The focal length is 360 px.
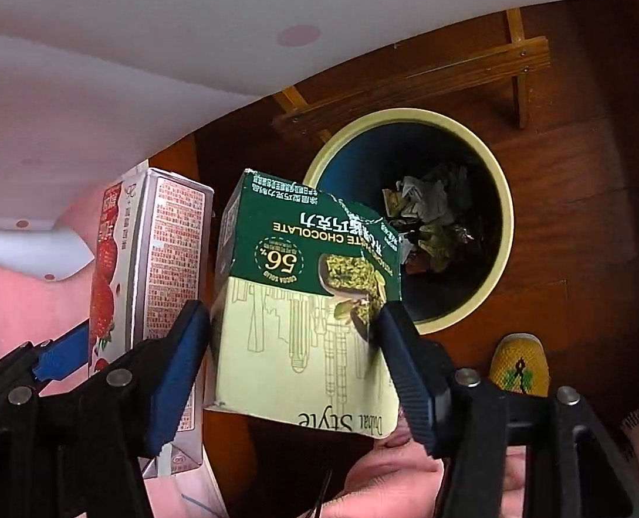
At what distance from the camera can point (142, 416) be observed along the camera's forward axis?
6.8 cm

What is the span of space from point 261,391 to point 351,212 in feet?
0.241

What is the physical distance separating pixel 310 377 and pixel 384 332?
0.094 feet

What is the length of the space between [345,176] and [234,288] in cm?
40.0

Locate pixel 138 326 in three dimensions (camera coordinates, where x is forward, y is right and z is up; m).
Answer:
(0.124, -0.068, -0.028)

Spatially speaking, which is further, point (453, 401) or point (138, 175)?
point (138, 175)

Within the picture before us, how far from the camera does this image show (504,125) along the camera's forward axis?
559 millimetres

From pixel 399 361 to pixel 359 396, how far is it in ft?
0.069

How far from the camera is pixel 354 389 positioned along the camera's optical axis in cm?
11.5

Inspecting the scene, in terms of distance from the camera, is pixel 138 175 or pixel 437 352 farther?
pixel 138 175

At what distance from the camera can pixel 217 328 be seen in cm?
11.1

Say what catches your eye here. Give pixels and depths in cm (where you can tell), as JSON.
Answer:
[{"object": "milk carton", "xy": [152, 275]}, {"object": "yellow slipper", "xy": [519, 363]}, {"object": "green chocolate box", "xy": [304, 304], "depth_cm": 11.8}, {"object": "trash bin", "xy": [486, 181]}]

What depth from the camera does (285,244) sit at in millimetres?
123

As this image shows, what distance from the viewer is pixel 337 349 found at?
0.383 ft

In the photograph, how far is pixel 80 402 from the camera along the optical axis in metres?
0.063

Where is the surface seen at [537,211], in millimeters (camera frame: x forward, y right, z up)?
(557, 387, 70)

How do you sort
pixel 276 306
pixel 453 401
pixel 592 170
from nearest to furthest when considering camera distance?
pixel 453 401, pixel 276 306, pixel 592 170

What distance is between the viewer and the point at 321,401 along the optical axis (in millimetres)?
109
